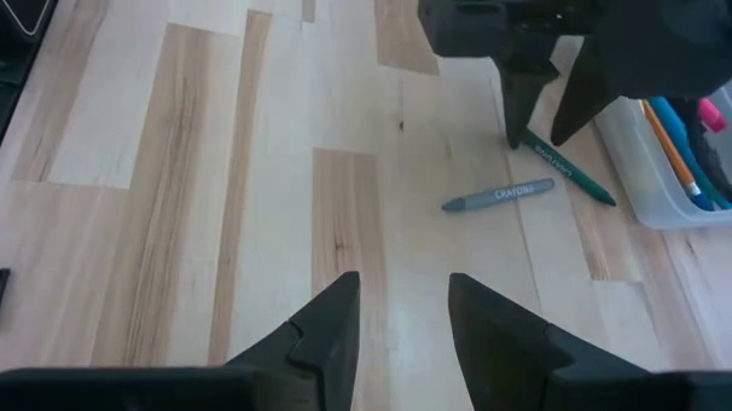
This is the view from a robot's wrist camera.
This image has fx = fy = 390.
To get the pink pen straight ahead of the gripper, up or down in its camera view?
up
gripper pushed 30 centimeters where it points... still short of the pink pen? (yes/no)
no
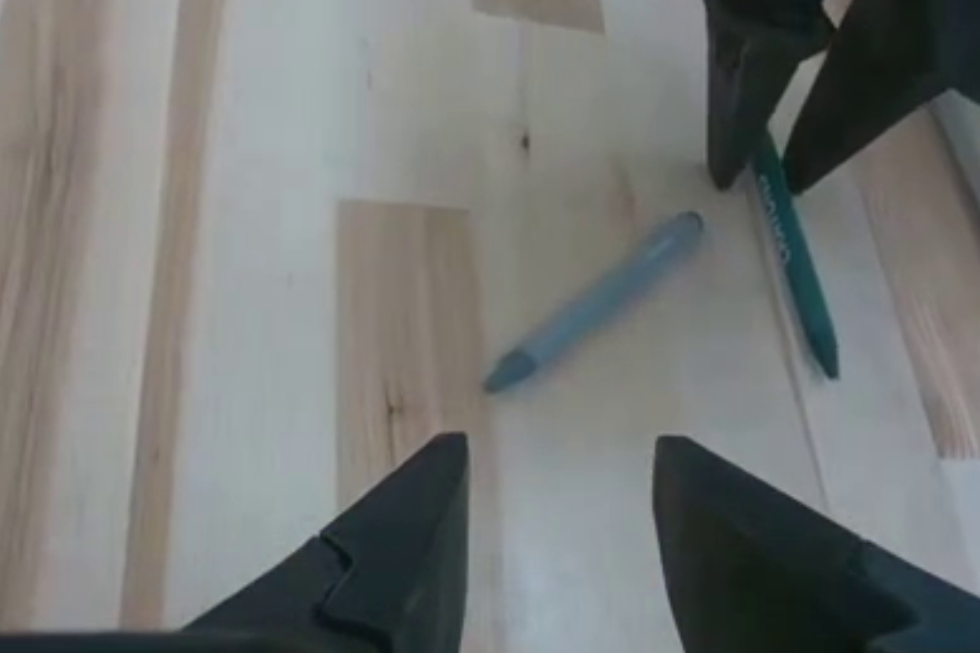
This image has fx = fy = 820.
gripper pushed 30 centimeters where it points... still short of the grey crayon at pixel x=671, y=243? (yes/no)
no
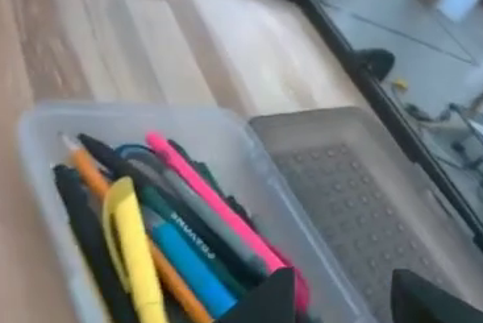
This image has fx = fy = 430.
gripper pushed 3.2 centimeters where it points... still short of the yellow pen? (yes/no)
yes
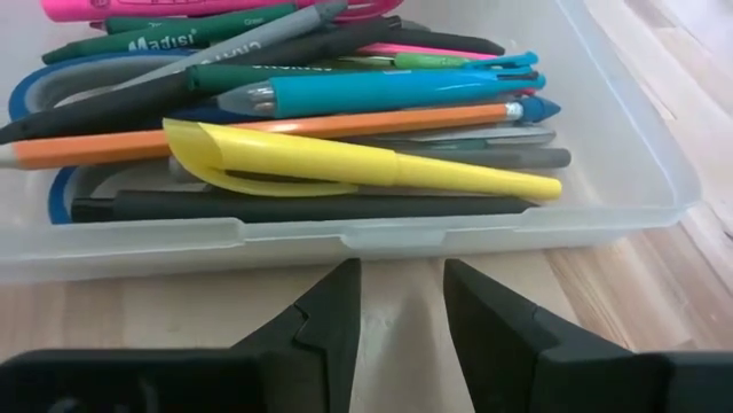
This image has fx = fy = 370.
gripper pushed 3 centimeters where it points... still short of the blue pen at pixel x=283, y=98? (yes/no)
no
